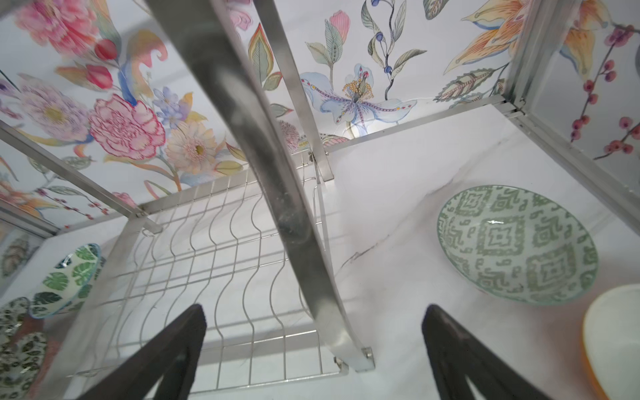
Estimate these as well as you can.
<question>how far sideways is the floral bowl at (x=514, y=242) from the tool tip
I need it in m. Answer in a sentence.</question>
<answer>Seen from the wrist camera, the floral bowl at (x=514, y=242) is offset from the fingertips by 0.227 m right.</answer>
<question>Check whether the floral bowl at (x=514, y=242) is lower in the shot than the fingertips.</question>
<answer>No.</answer>
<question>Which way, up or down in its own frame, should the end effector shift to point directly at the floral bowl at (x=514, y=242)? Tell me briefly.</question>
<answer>Move the gripper down.</answer>
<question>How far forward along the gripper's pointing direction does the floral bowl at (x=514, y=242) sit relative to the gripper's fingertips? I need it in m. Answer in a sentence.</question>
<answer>The fingertips would come level with the floral bowl at (x=514, y=242) after a forward move of 0.141 m.</answer>
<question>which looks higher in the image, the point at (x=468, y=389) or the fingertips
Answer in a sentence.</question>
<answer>The fingertips are higher in the image.</answer>
